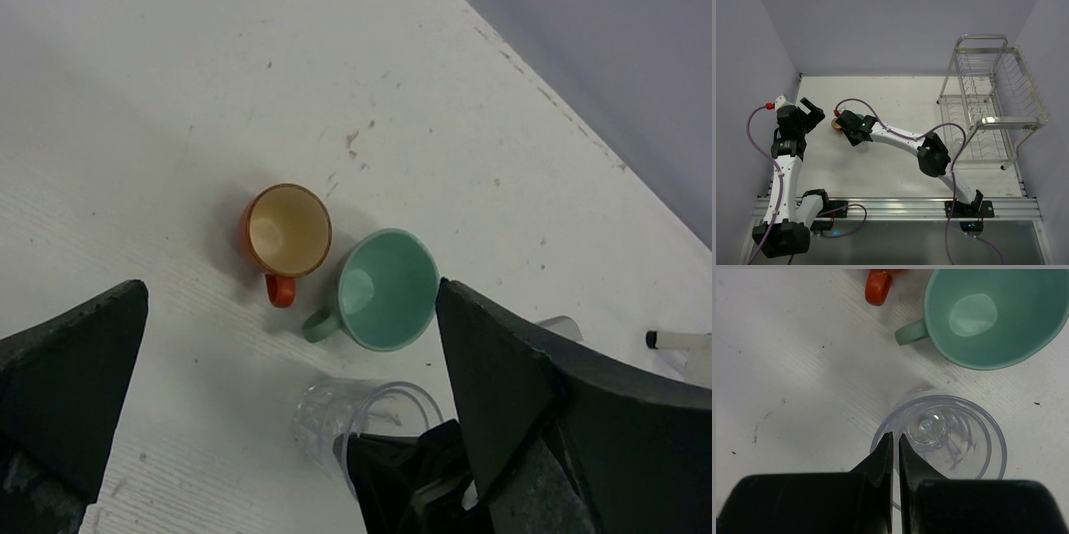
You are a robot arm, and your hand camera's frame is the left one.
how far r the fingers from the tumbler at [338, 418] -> 8.4 in
